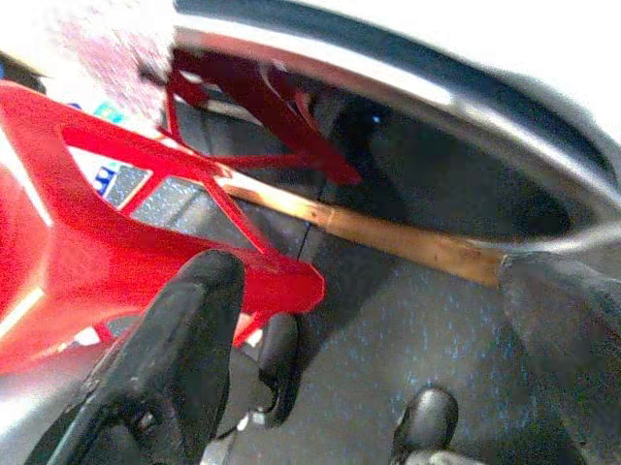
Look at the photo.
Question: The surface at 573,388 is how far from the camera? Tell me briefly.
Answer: The camera sees the surface at 573,388 at a depth of 75 mm.

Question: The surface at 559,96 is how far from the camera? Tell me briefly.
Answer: The camera sees the surface at 559,96 at a depth of 153 mm.

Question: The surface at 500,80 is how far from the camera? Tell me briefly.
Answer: The camera sees the surface at 500,80 at a depth of 154 mm.

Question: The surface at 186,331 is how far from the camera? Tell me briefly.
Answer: The camera sees the surface at 186,331 at a depth of 64 mm.

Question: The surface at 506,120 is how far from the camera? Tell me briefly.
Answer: The camera sees the surface at 506,120 at a depth of 151 mm.

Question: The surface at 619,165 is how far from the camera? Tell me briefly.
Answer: The camera sees the surface at 619,165 at a depth of 184 mm.

